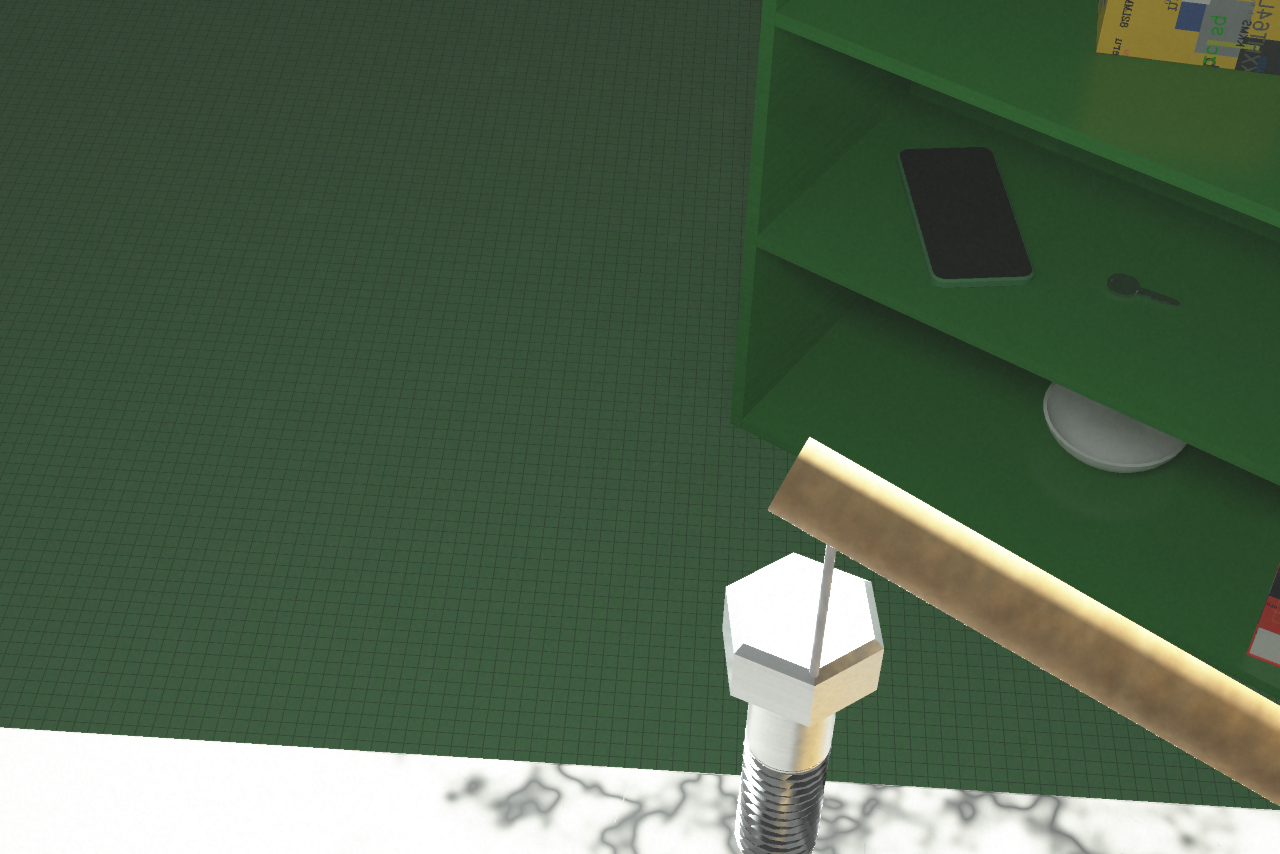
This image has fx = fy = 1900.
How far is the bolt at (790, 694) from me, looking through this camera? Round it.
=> Approx. 12in.
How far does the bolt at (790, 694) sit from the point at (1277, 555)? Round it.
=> Approx. 47in.
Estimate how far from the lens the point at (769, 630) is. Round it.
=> Approx. 12in.
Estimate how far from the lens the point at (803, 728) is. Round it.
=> Approx. 13in.
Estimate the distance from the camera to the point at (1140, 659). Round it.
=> Approx. 11in.
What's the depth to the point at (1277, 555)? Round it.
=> Approx. 56in.
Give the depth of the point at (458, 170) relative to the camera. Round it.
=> Approx. 69in.
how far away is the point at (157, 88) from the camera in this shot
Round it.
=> Approx. 72in.
